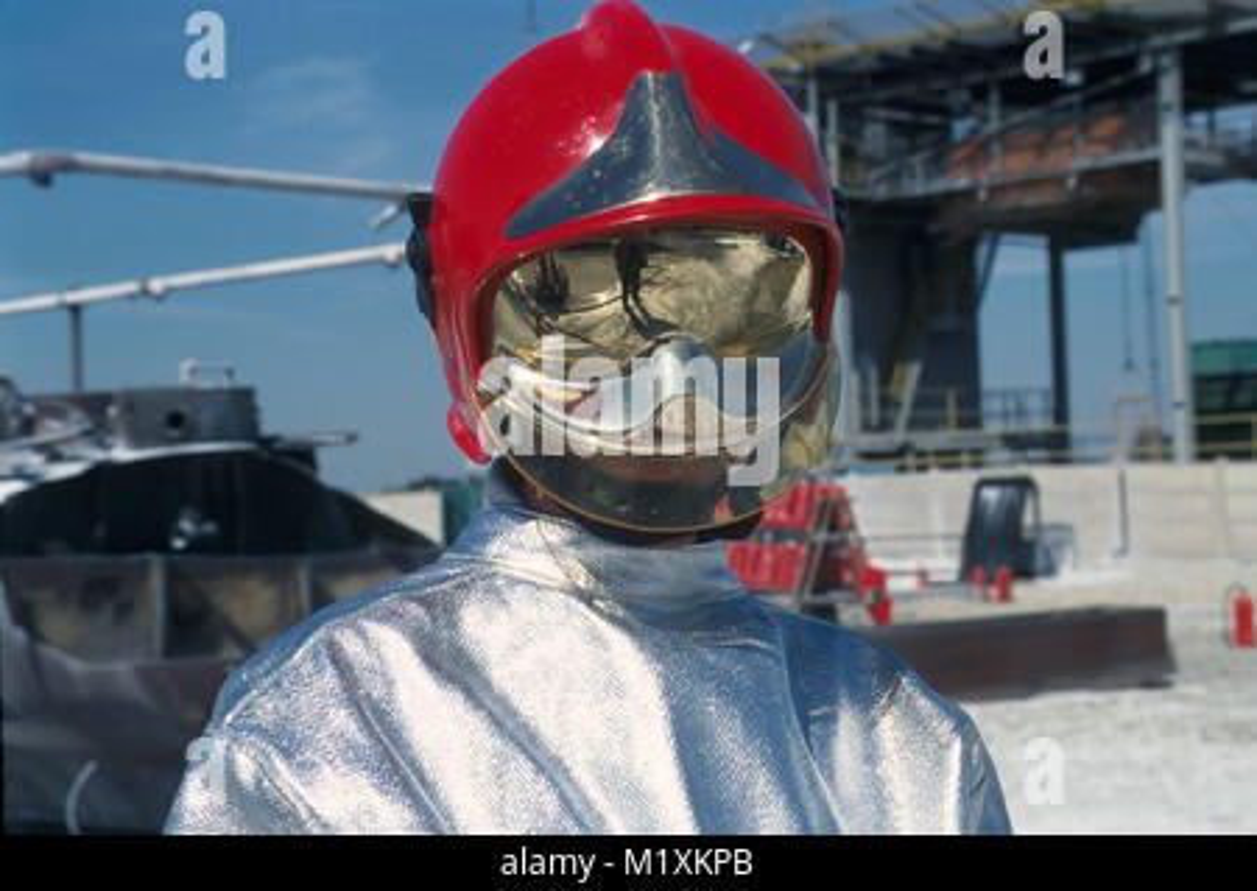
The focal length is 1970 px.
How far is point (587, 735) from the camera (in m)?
1.16
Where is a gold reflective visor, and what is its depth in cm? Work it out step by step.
Position in the image: (657, 294)
Endpoints: (495, 308), (811, 283)
Apparent span = √((811 − 495)² + (308 − 283)²) = 317 px
True span ≈ 19.5 cm
Depth = focal length × true span / apparent span = 1970 × 19.5 / 317 = 121.2 cm
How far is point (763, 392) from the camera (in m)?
1.23
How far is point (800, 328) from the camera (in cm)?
127.0
